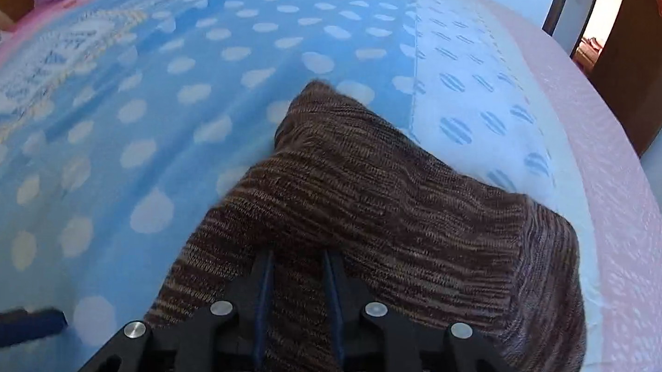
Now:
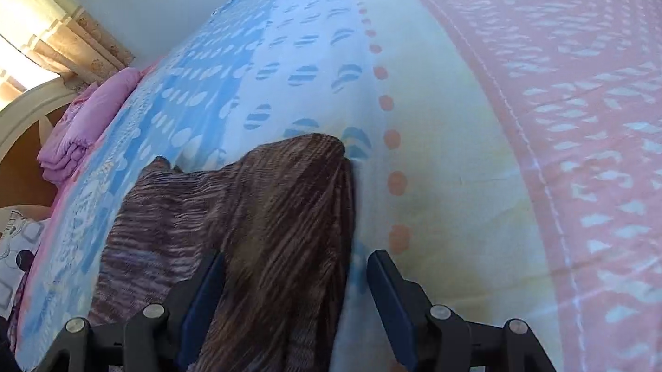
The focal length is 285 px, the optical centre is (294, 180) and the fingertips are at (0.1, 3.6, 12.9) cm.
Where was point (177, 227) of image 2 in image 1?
[427, 227]
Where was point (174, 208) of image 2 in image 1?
[412, 193]
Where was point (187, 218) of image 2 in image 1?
[443, 221]
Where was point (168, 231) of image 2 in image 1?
[410, 226]
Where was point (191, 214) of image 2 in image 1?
[449, 219]
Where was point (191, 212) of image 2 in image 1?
[449, 216]
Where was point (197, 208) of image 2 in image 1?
[458, 215]
